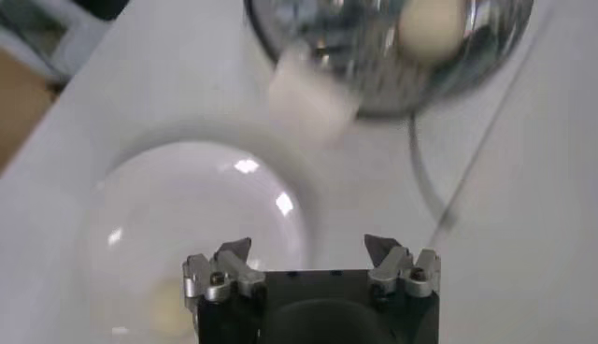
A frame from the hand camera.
- closest between point column 78, row 38 and point column 529, row 285: point column 529, row 285
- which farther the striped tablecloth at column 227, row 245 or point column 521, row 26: no striped tablecloth in view
- point column 37, row 240 to point column 74, row 31 dist (mm): 732
- plate pixel: column 186, row 215
